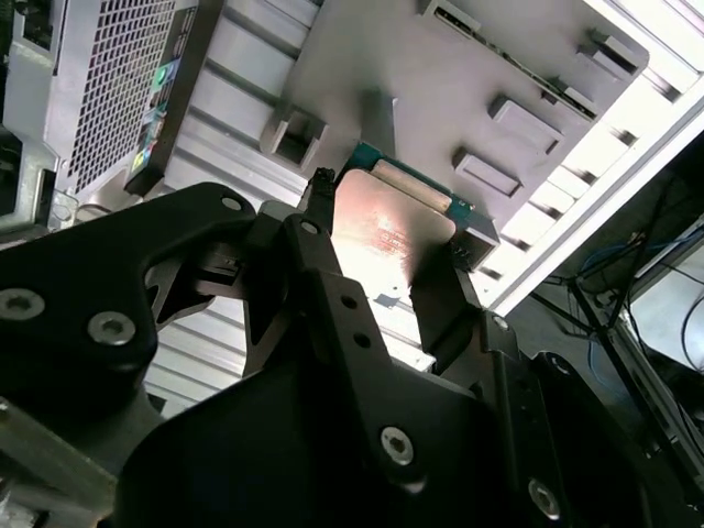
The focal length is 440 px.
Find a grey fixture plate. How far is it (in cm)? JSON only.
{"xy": [365, 46], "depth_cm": 30.8}
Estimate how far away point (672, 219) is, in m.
1.268
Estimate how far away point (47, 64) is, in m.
0.168
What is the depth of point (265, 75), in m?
0.328
